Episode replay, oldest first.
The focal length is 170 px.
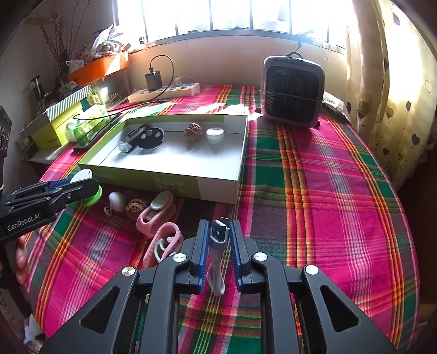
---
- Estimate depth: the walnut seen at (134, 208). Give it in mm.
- roughly 152 millimeters
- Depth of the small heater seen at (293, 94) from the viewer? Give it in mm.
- roughly 239 millimeters
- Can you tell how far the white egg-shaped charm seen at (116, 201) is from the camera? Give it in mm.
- roughly 163 millimeters
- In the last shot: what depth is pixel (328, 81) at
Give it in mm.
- roughly 425 millimeters
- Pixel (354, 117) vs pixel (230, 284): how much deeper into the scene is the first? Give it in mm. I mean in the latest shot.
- roughly 196 millimeters
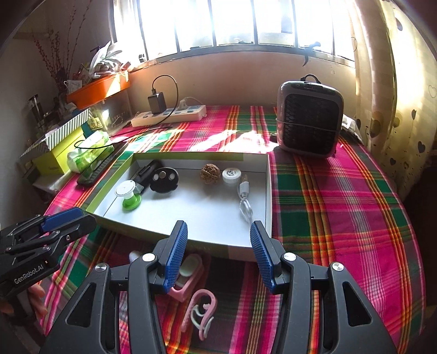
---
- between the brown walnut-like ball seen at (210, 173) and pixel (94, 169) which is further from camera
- pixel (94, 169)
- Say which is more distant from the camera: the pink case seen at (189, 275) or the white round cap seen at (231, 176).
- the white round cap
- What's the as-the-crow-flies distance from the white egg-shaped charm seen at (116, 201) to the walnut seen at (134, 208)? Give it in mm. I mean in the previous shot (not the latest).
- roughly 32 millimeters
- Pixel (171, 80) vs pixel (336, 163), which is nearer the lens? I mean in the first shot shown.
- pixel (336, 163)
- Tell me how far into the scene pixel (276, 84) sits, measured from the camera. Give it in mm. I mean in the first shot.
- roughly 242 millimeters
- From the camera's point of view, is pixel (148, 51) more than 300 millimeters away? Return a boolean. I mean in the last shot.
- true
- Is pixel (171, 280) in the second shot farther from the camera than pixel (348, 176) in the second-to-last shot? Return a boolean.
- false
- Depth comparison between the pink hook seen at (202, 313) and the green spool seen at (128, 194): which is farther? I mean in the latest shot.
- the green spool
